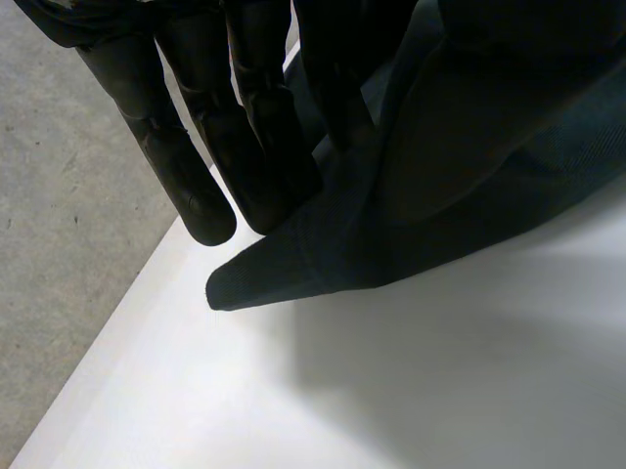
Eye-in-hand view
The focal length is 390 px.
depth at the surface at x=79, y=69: 0.48 metres
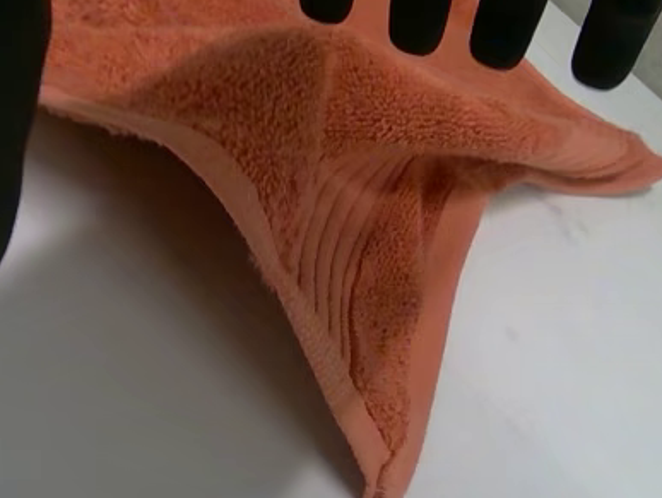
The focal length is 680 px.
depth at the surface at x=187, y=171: 0.22 metres
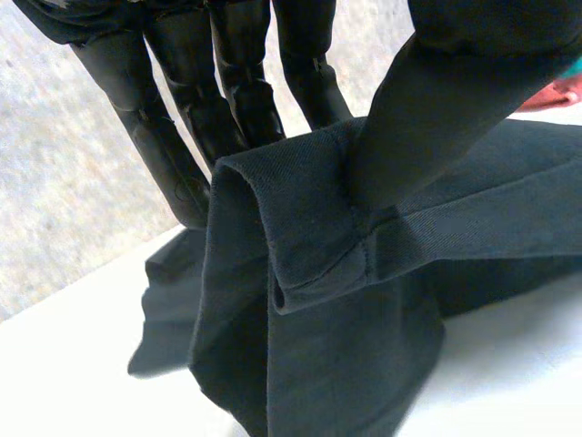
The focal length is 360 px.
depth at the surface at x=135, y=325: 0.39 metres
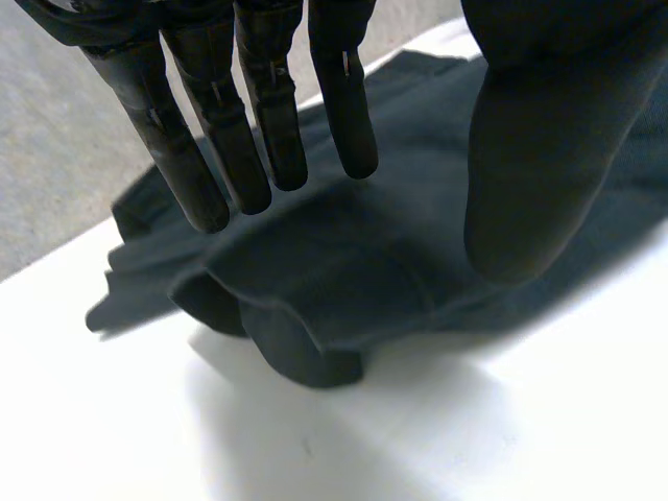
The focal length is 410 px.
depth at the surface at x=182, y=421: 0.18 metres
